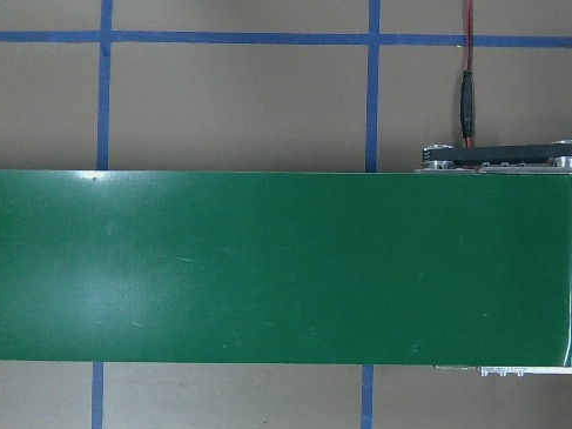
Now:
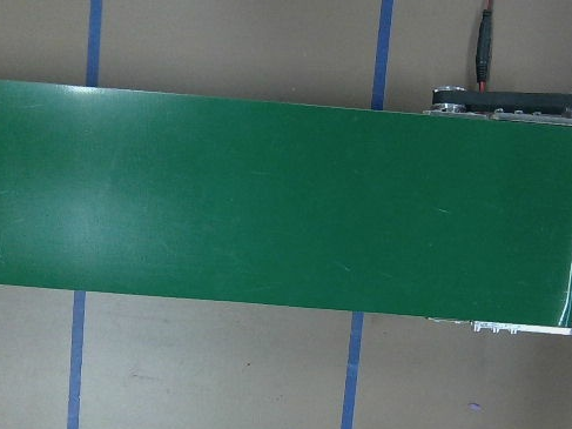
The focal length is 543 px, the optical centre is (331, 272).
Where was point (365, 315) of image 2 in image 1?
[375, 367]
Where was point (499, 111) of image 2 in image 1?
[486, 164]
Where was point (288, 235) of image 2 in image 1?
[294, 296]
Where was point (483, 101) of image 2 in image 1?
[470, 157]
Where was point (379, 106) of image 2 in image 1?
[373, 168]
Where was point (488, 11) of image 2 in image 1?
[467, 71]
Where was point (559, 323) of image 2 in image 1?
[564, 363]
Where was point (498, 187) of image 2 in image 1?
[492, 236]
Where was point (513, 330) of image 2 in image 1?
[520, 373]
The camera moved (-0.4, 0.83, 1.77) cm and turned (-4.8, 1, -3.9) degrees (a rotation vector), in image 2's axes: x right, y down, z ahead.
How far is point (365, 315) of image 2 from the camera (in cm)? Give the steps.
Match in image 1: (375, 367)
Lens distortion: small
Corrected for the turn = (375, 367) rotated by (4.8, -1, 3.9) degrees = (360, 323)
Parallax in y = 323 - 315 = 8 px, too small to triangulate
Estimated depth ≈ 47.3 cm
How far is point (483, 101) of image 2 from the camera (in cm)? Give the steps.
Match in image 1: (470, 157)
Lens distortion: small
Corrected for the turn = (470, 157) rotated by (4.8, -1, 3.9) degrees = (472, 119)
Parallax in y = 119 - 101 = 18 px
Pixels from centre = 119 - 272 = -153 px
Depth = (focal length * move down - pixels from centre * move ahead) / parallax = (543 * 0.83 - (-153) * 1.77) / 18 = (450.69 - (-270.81)) / 18 = 721.5 / 18 = 40.1 cm
